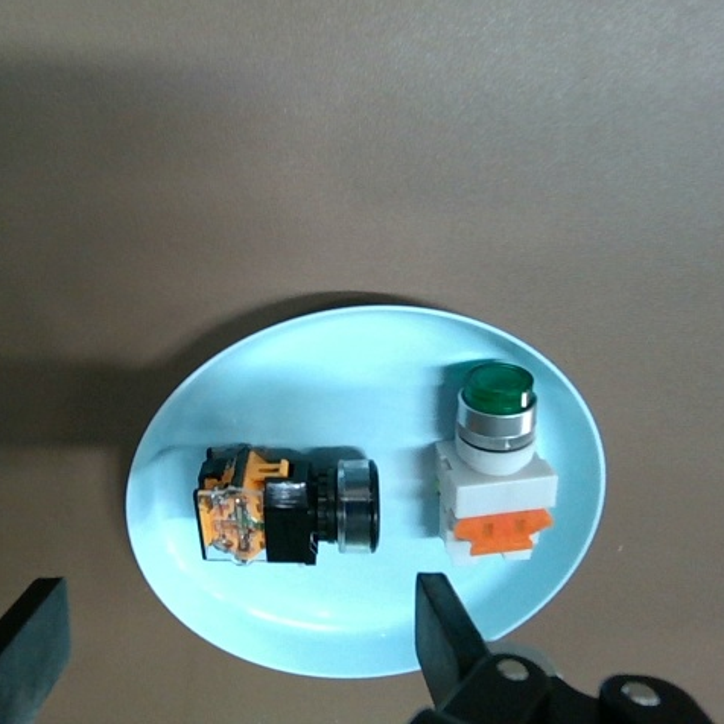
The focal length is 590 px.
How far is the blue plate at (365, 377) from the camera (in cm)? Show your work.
Actual size ≈ 18.1 cm
Opposite edges: (128, 492), (603, 492)
Apparent size = 603 − 128 = 475 px
Distance = focal length × actual size ÷ apparent size = 590 × 18.1 ÷ 475 = 22.5 cm
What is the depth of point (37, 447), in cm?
23.2
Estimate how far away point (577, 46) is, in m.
0.17
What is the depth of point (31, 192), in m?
0.19
